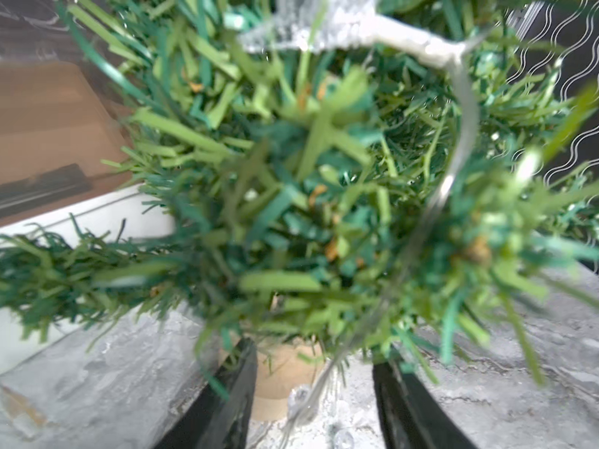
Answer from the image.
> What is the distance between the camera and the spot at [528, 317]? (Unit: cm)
34.9
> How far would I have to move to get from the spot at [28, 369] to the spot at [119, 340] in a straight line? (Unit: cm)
5.7
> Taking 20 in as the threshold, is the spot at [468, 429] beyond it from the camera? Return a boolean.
false
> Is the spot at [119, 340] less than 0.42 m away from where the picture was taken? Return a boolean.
true
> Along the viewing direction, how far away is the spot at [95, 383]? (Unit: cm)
21.8
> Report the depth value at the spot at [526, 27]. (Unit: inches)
21.3
